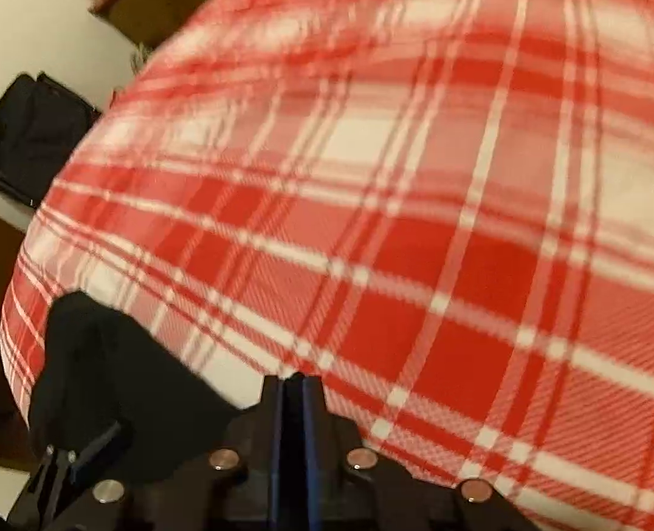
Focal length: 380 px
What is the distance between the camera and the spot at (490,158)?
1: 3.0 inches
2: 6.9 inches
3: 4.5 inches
2
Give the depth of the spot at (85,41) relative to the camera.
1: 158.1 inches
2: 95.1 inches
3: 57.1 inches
3
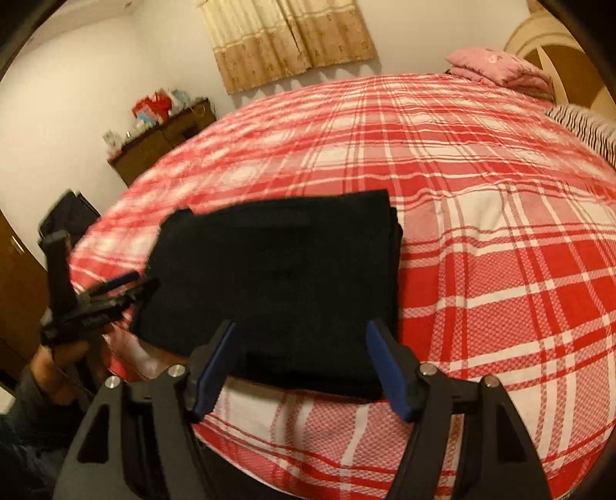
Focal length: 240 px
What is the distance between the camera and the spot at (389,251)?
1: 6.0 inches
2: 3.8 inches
1
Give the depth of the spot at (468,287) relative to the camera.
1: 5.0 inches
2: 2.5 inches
1
